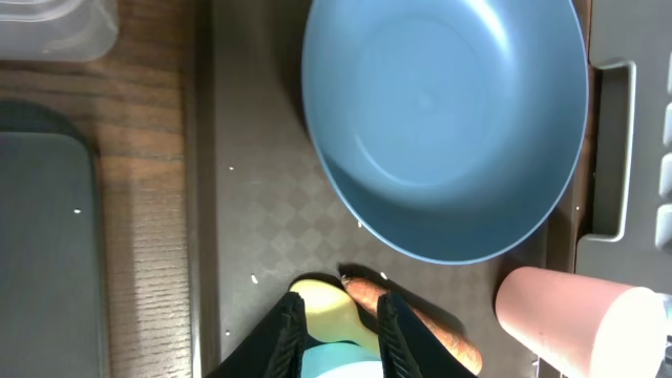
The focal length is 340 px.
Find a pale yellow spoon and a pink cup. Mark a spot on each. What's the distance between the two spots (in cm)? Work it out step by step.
Pale yellow spoon: pixel (332, 316), depth ≈ 21.6 cm
Pink cup: pixel (586, 320), depth ≈ 20.5 cm
Gap in the image plane ≈ 15.4 cm
Depth gap = 21.6 - 20.5 = 1.1 cm
Distance = √(gap in the image plane² + depth gap²) = √(15.4² + 1.1²) = 15.4 cm
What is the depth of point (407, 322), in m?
0.073
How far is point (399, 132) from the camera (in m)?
0.232
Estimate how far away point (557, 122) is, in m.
0.241
